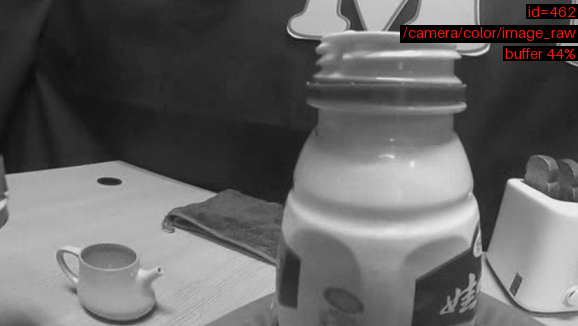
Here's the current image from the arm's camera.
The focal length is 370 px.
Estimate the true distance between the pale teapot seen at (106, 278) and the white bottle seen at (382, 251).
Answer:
12.1 inches
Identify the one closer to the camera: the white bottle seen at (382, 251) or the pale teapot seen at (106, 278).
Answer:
The white bottle
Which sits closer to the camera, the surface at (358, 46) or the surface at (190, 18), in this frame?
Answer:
The surface at (358, 46)
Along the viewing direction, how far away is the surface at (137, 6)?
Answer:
29.3 inches
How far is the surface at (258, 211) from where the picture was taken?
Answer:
23.4 inches
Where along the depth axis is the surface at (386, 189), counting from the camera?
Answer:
2.9 inches
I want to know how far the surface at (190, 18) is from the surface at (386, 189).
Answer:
29.7 inches
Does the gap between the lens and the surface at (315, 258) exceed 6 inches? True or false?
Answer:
False
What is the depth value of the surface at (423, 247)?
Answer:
2.8 inches
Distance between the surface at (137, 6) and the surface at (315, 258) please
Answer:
35.2 inches
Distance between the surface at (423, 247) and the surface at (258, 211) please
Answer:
21.0 inches
